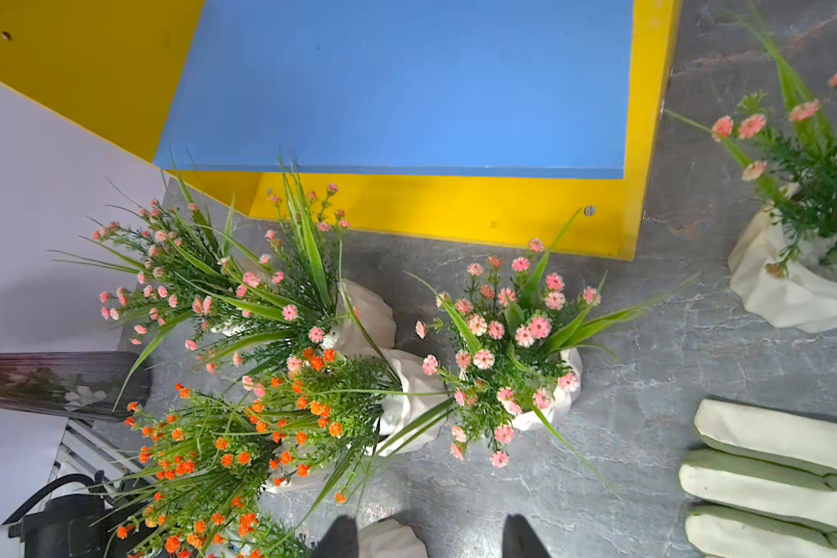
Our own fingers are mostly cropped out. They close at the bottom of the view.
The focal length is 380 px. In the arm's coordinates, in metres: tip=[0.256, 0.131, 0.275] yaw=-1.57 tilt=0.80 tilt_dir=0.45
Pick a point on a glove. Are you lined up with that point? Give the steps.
Glove: at (773, 523)
Going straight down, the gripper lands at: (554, 459)
Error right in the image: about 0.140 m
Error up in the image: about -0.032 m
Image right, in the arm's axes = (cos(yaw), sin(yaw)) = (cos(-1.57), sin(-1.57)) = (0.001, -1.000)
Image up, in the arm's axes = (-sin(yaw), cos(yaw)) = (1.000, 0.001)
Move = error right * image right + error up * image up = 0.140 * (0.001, -1.000) + (-0.032) * (1.000, 0.001) = (-0.032, -0.140) m
Goal = tip + move = (0.256, 0.131) + (-0.032, -0.140) = (0.224, -0.009) m
Distance to move = sqrt((-0.032)^2 + (-0.140)^2) = 0.144 m
Lined up (within 0.02 m)? 0.144 >= 0.02, so no
